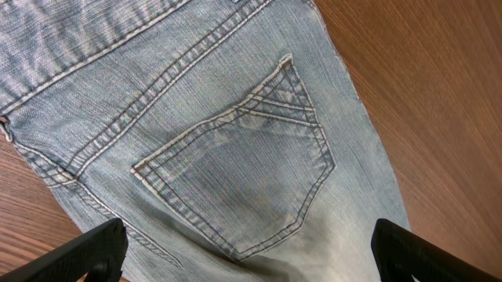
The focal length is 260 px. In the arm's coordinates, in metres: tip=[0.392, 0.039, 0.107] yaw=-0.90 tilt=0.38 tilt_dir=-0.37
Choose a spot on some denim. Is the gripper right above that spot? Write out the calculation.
Denim: pixel (189, 128)
Going straight down, the gripper lands at: (202, 146)
Gap right in the image ~ -0.009 m
Gap up in the image ~ 0.015 m
Image right, in the arm's axes = (cos(yaw), sin(yaw)) = (cos(-0.90), sin(-0.90)) = (0.622, -0.783)
Image up, in the arm's axes = (-sin(yaw), cos(yaw)) = (0.783, 0.622)
Move = gap right * image right + gap up * image up = -0.009 * (0.622, -0.783) + 0.015 * (0.783, 0.622) = (0.006, 0.016) m
New position = tip + move = (0.392, 0.039) + (0.006, 0.016) = (0.398, 0.055) m
Length of the move = sqrt(0.006**2 + 0.016**2) = 0.017 m
Lined up (within 0.02 m)? 0.017 < 0.02, so yes
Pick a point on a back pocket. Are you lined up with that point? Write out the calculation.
Back pocket: pixel (238, 175)
Going straight down, the gripper lands at: (202, 146)
Gap right in the image ~ 0.030 m
Gap up in the image ~ -0.029 m
Image right, in the arm's axes = (cos(yaw), sin(yaw)) = (cos(-0.90), sin(-0.90)) = (0.622, -0.783)
Image up, in the arm's axes = (-sin(yaw), cos(yaw)) = (0.783, 0.622)
Move = gap right * image right + gap up * image up = 0.030 * (0.622, -0.783) + (-0.029) * (0.783, 0.622) = (-0.004, -0.042) m
New position = tip + move = (0.392, 0.039) + (-0.004, -0.042) = (0.388, -0.003) m
Length of the move = sqrt((-0.004)**2 + (-0.042)**2) = 0.042 m
Lined up (within 0.02 m)? 0.042 >= 0.02, so no
